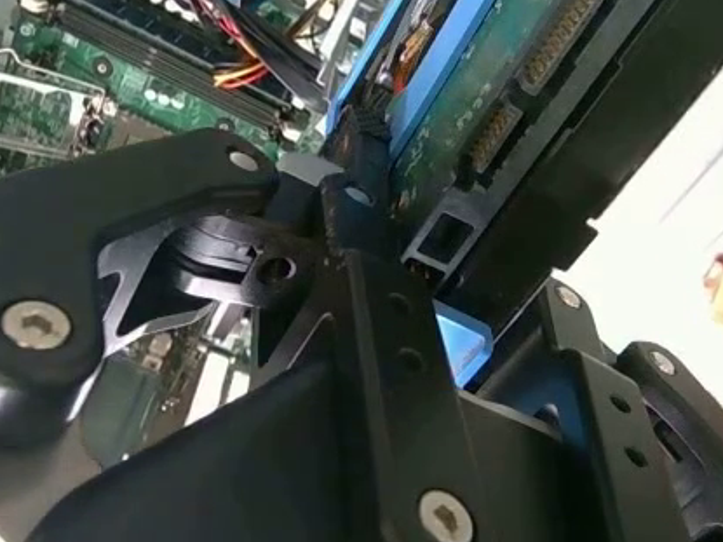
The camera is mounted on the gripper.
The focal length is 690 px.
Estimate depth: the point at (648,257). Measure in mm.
465 mm.
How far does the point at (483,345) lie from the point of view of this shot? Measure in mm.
125 mm.
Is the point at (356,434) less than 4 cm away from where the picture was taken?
No.
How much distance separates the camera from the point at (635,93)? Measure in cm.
10.1 cm.
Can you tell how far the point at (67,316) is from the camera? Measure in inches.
2.7 in.
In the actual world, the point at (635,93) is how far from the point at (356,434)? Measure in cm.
6.6 cm.
